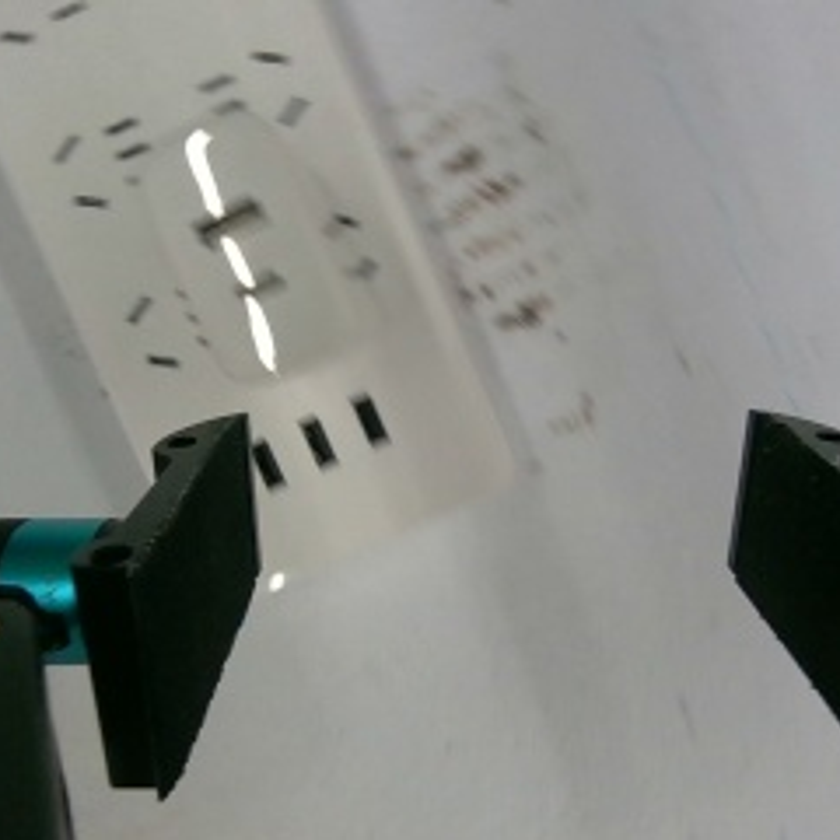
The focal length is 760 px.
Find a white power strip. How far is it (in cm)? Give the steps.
Pixel: (183, 131)
Opposite edges: (71, 308), (388, 168)
Span in pixels = sqrt((388 - 71)^2 + (308 - 168)^2) = 347 px
True span ≈ 8.4 cm
Depth = focal length * true span / span in pixels = 760 * 8.4 / 347 = 18.4 cm
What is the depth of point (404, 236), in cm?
18.5
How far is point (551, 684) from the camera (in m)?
0.22
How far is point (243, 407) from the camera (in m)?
0.19
